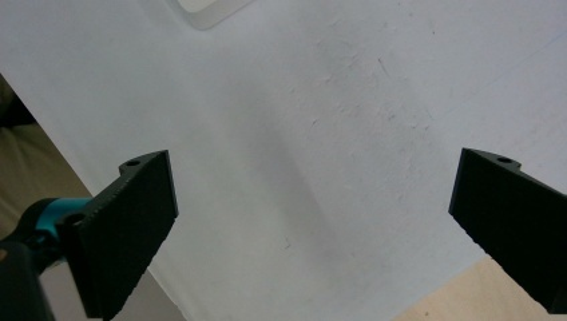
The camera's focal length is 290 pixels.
The distance between the lens and the spot at pixel 507,52 is 23 centimeters.
The spot at pixel 476,293 lies at roughly 25 centimeters from the camera.
From where the picture was taken, the spot at pixel 198,95 is about 21 centimeters away.
Looking through the camera, the spot at pixel 500,167 is about 8 centimeters away.
In camera coordinates, the spot at pixel 245,102 has a depth of 22 centimeters.
